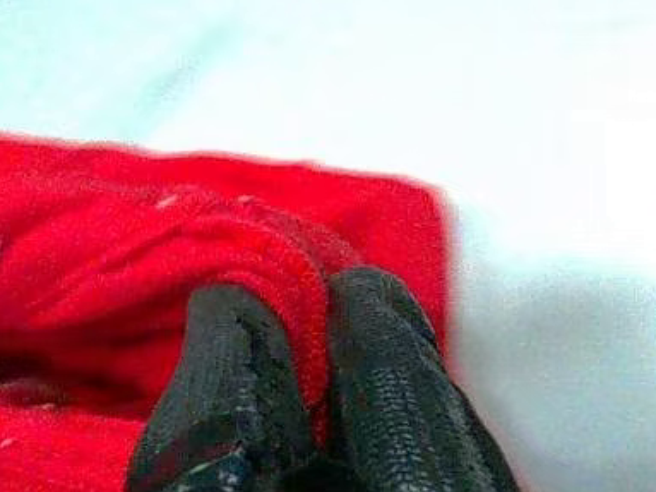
[request] camera to point 636,312 distance pls
Answer in cm. A rough figure will do.
[reply] 18 cm
[request] camera to point 639,328 distance pls
Answer in cm. A rough figure will do.
[reply] 18 cm
[request] camera to point 581,258 distance pls
Answer in cm. A rough figure will do.
[reply] 20 cm
[request] camera to point 485,2 distance pls
Answer in cm. A rough figure will do.
[reply] 28 cm
[request] camera to point 638,479 distance pls
Answer in cm. A rough figure will do.
[reply] 16 cm
[request] camera to point 617,232 distance pls
Answer in cm. A rough figure will do.
[reply] 20 cm
[request] Need depth of point 120,261 from the camera. Answer in cm. A rough figure will do.
[reply] 12 cm
